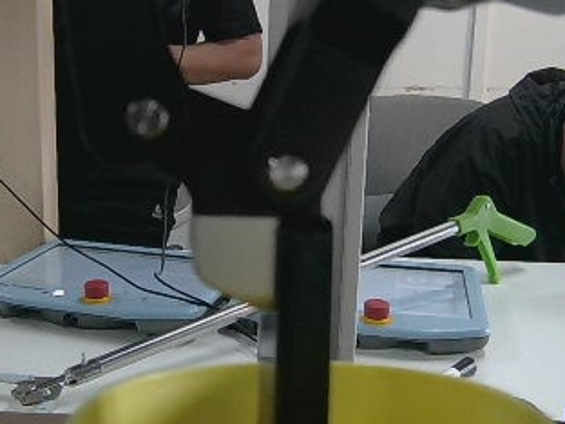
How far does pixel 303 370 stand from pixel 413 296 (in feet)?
3.04

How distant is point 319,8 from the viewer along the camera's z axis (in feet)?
0.40

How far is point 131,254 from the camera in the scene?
1143 millimetres

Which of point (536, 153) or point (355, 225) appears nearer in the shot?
point (355, 225)

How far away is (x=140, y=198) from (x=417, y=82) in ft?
3.91

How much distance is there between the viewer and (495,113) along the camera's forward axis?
4.840ft

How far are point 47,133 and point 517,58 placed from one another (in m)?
1.60

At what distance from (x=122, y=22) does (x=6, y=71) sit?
3.502ft

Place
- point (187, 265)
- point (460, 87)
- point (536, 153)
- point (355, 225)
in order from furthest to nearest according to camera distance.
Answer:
1. point (460, 87)
2. point (536, 153)
3. point (187, 265)
4. point (355, 225)

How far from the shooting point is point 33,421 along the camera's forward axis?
0.57 meters

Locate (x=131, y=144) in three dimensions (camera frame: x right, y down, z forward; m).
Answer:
(-0.023, -0.010, 0.126)

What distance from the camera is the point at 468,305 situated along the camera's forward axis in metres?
1.01

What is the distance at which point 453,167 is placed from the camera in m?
1.48

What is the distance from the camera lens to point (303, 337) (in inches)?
5.21

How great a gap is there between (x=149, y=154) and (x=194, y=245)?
0.66 inches

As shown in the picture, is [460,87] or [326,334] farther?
[460,87]

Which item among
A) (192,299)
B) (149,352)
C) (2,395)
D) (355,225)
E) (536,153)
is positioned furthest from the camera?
(536,153)

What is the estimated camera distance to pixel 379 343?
94.2 centimetres

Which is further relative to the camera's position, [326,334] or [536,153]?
[536,153]

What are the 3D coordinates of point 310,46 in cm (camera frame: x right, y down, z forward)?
(0.4, -2.4, 12.3)

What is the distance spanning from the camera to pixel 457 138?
1503mm

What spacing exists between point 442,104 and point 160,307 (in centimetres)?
128.1

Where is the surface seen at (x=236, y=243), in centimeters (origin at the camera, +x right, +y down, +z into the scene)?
(-0.7, 0.5, 13.2)
